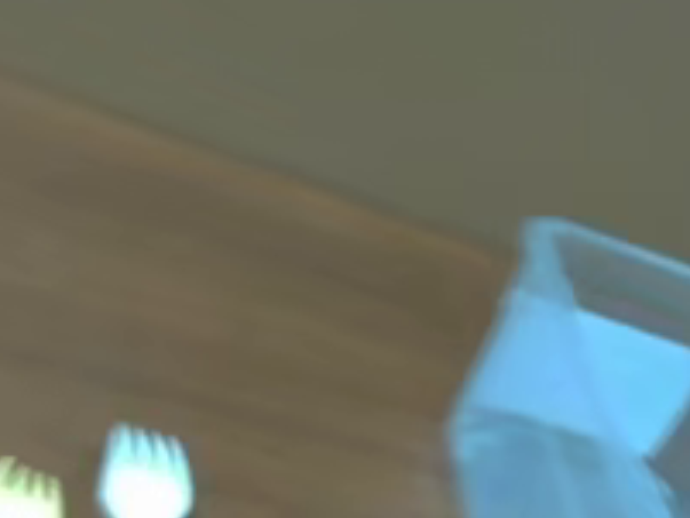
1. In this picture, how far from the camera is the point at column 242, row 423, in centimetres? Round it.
Roughly 42 cm
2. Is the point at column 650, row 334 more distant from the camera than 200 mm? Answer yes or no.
Yes
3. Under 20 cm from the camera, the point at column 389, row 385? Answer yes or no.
No
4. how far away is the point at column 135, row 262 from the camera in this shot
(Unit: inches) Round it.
Roughly 19 in
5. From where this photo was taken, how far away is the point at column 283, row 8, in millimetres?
Roughly 591 mm
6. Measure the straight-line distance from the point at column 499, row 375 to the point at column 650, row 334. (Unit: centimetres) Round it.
Roughly 8 cm
